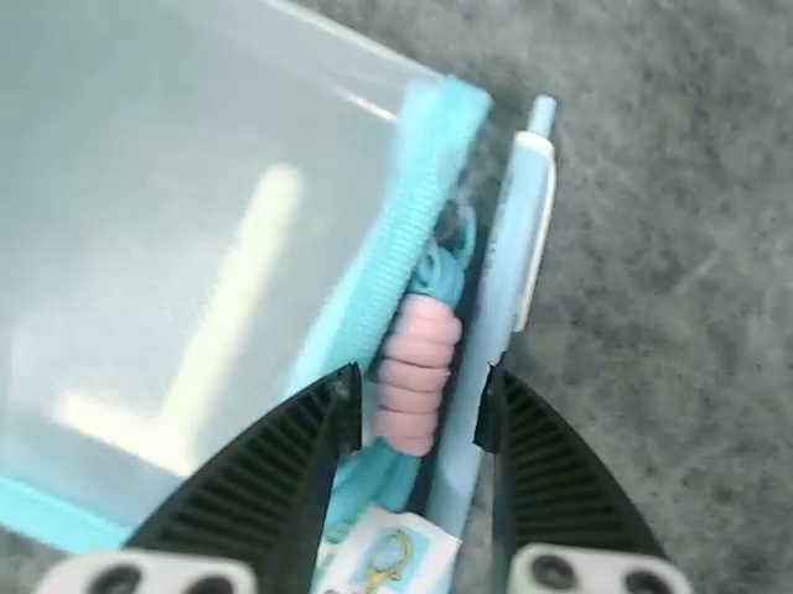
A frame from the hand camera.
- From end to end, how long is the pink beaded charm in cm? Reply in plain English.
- It measures roughly 3.7 cm.
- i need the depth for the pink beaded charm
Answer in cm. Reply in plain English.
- The pink beaded charm sits about 13.5 cm away.
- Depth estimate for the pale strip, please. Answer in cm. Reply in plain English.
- Depth: 14.3 cm.
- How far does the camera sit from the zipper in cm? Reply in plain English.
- Its depth is about 13.0 cm.
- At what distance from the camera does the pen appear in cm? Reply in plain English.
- The depth is 14.1 cm.
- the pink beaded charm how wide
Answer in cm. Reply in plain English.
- Maybe 1.7 cm.
